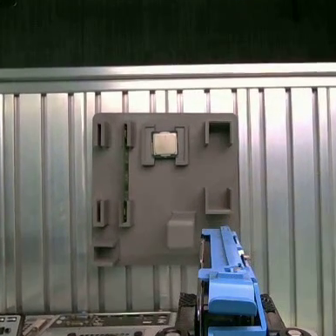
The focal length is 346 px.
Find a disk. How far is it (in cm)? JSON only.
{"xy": [225, 285], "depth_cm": 12.6}
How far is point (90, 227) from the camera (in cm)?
49.3
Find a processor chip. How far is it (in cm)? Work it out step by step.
Pixel: (164, 144)
Endpoints: (164, 131), (164, 157)
Size in the image = 157 - 131 = 26 px
Physical size ≈ 3.5 cm
Distance = focal length × physical size / size in the image = 346 × 3.5 / 26 = 46.6 cm
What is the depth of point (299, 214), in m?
0.503
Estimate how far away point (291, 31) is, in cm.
132.6
